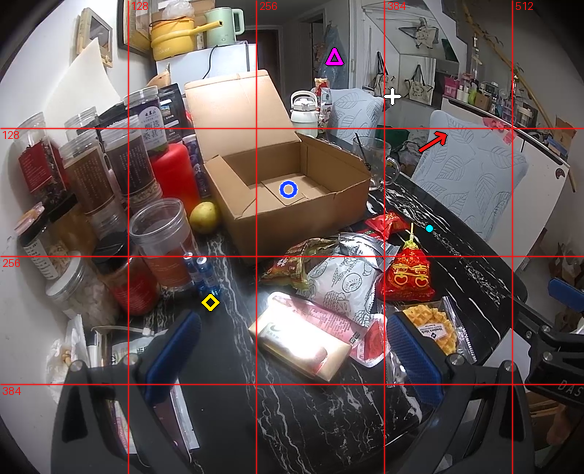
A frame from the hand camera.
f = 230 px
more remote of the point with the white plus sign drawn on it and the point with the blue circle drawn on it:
the point with the white plus sign drawn on it
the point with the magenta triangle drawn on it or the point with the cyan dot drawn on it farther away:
the point with the magenta triangle drawn on it
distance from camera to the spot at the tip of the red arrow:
63.9 centimeters
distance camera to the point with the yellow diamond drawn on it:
28.4 centimeters
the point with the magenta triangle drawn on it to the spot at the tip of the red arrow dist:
181.9 centimeters
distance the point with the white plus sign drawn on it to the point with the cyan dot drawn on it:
223.3 centimeters
